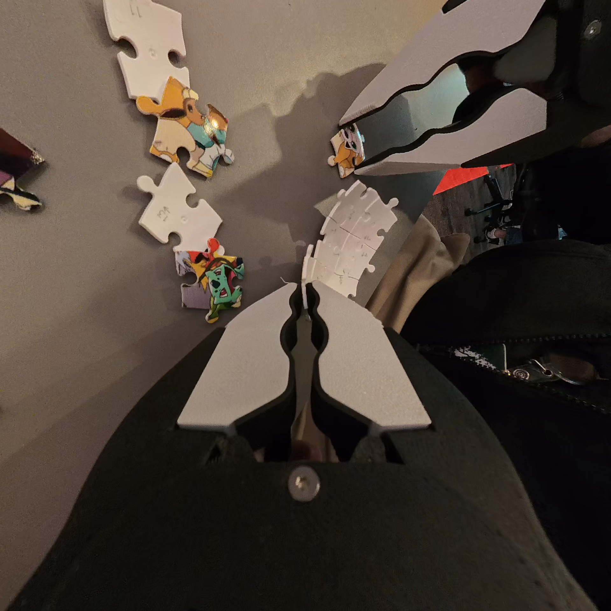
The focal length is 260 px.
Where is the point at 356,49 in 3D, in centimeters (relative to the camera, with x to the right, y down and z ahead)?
(3.4, -17.0, 17.0)

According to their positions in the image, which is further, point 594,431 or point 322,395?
point 594,431

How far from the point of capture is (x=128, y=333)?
100mm

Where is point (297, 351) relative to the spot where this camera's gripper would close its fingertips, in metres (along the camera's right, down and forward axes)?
(-0.006, 0.039, 0.017)

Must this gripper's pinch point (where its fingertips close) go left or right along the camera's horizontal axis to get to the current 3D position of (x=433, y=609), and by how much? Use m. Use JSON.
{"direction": "right", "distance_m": 0.018}

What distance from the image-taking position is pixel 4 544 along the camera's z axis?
0.270 feet

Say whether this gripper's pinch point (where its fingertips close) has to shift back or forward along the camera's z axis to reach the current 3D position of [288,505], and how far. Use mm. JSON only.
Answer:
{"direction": "back", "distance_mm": 97}

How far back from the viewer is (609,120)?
13.1 cm

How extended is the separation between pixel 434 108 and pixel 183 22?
0.790ft

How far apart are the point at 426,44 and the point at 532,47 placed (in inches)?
2.23

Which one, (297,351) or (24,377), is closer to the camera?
(24,377)

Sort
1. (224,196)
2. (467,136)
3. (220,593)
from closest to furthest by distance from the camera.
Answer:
(220,593) → (224,196) → (467,136)

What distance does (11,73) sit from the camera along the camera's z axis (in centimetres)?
7.5

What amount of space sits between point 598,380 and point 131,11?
1.005ft

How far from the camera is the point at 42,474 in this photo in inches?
3.42

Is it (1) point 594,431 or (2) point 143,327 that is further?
(1) point 594,431

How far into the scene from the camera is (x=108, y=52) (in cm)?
8.8

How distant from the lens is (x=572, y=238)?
29.4cm

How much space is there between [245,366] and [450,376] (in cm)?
19.4

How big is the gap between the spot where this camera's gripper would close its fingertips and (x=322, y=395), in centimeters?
8.1

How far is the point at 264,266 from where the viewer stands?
0.454 feet

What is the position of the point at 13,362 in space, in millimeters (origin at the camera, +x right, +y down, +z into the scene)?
(-91, 18, 80)

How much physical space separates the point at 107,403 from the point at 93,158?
0.09m

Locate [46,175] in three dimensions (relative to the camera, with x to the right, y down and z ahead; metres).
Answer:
(-0.082, -0.041, 0.081)

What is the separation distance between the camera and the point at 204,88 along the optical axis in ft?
0.36

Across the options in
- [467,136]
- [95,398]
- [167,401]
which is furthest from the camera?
[467,136]
